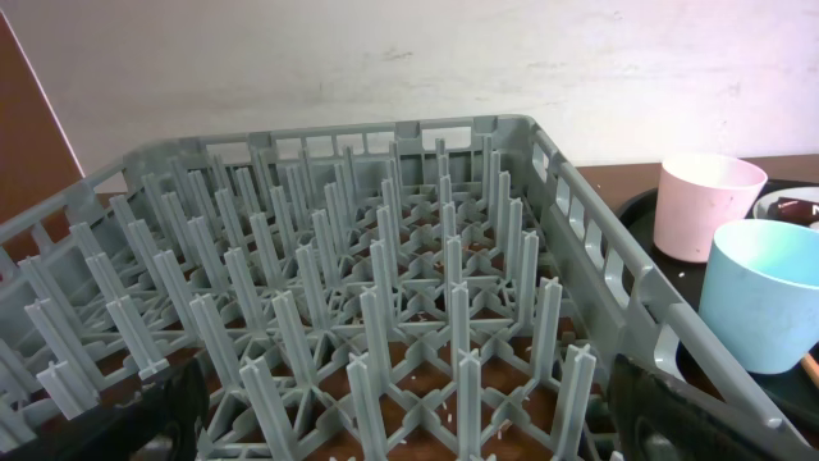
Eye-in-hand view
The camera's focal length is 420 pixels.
does the gripper need to shift left to line up with the light-blue cup located at column 760, row 288
Answer:
Nope
How much does the wrist need to advance for the fingertips to be even with the light-blue cup located at column 760, row 288? In meters, please.
Answer:
0.132
